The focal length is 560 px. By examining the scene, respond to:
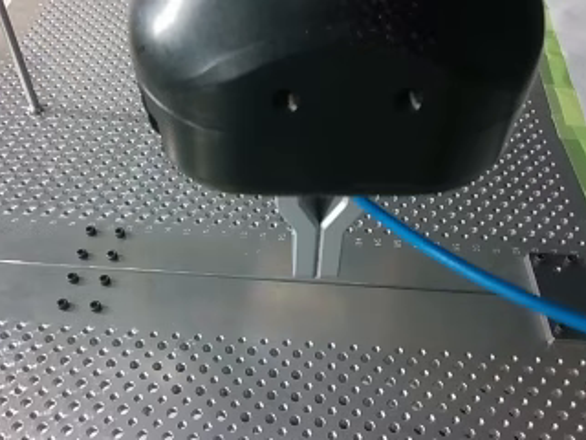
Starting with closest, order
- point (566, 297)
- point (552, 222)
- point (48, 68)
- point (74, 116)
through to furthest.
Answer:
point (566, 297), point (552, 222), point (74, 116), point (48, 68)

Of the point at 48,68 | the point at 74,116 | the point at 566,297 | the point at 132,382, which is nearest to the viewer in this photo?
the point at 132,382

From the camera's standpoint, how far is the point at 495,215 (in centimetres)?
61.1

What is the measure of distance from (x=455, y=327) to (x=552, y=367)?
0.09 metres

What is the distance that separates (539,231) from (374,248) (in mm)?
178

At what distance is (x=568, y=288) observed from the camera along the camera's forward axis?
54.6 centimetres

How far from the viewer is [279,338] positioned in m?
0.50

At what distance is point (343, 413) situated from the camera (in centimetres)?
45.4

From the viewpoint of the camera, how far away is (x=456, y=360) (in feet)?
1.61

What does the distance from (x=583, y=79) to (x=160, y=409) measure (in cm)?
70.9

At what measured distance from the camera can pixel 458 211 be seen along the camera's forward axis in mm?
613

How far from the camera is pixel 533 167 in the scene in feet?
2.18

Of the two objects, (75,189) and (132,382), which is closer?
(132,382)

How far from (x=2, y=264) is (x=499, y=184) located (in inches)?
21.07

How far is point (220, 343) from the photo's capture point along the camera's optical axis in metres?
0.49

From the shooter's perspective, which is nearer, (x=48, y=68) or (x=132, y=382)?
(x=132, y=382)

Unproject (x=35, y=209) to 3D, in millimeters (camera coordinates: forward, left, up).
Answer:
(586, 274, 11)

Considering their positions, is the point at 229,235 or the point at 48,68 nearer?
the point at 229,235

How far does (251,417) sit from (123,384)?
11.2cm

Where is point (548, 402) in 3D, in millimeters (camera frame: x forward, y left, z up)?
(472, -214, -153)

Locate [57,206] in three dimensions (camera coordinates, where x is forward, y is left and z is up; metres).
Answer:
(0.592, 0.253, 0.015)

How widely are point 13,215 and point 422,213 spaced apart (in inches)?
17.12

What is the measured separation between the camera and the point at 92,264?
541 millimetres
